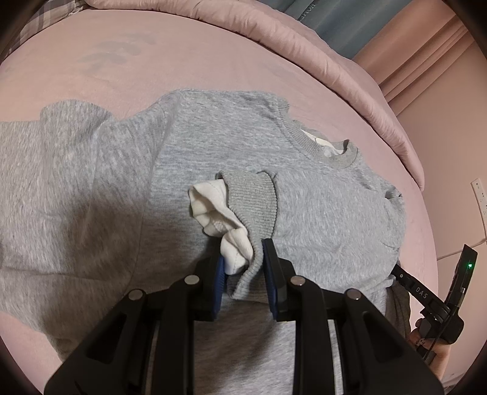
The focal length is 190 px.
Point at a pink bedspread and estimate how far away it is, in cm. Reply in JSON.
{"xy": [183, 61], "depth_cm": 17.6}
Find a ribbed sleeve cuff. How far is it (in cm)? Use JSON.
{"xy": [253, 207], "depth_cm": 11.7}
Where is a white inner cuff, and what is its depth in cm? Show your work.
Pixel: (210, 204)
Edge pixels: (201, 182), (241, 271)
Span in pixels = √((241 − 201)² + (271 − 182)²) = 98 px
Real span ≈ 5.6 cm
Depth = focal length × real span / span in pixels = 190 × 5.6 / 98 = 10.9 cm
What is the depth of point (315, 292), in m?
0.065
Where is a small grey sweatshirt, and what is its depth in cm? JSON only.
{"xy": [320, 200], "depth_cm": 15.8}
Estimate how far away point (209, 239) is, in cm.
10.8
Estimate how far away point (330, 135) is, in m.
0.254
